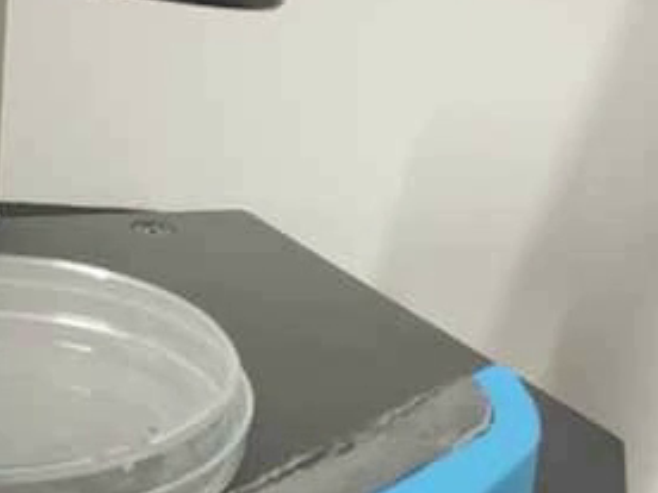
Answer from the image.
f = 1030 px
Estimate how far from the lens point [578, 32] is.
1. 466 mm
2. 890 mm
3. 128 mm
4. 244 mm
1.
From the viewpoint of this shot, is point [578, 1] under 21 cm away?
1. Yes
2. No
2.
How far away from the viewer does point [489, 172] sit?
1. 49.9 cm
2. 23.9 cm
1.
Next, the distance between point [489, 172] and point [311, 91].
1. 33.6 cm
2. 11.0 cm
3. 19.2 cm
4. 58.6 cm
2.
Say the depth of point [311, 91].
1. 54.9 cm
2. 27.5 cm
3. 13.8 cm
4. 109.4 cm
1.
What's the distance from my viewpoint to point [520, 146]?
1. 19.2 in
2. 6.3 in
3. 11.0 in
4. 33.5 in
1.
